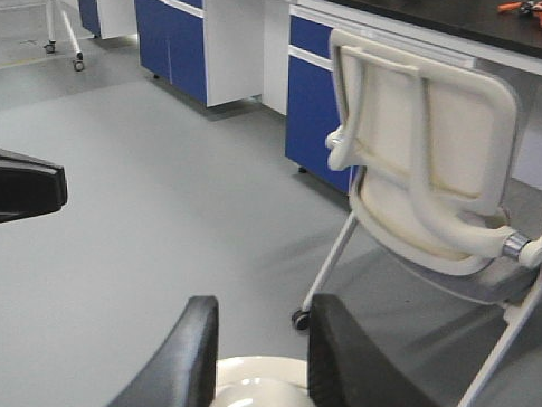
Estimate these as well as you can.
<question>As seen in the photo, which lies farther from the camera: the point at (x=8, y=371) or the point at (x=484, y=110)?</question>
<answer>point at (x=8, y=371)</answer>
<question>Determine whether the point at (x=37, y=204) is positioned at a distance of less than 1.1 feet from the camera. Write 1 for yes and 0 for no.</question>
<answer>1</answer>
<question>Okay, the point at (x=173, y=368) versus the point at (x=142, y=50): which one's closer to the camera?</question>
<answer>point at (x=173, y=368)</answer>
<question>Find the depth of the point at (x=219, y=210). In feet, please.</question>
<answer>6.8</answer>
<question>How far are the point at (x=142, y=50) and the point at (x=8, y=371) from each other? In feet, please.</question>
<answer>7.3</answer>
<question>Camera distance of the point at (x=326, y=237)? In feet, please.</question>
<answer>6.4</answer>
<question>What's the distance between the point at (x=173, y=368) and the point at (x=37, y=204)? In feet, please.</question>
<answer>0.7</answer>
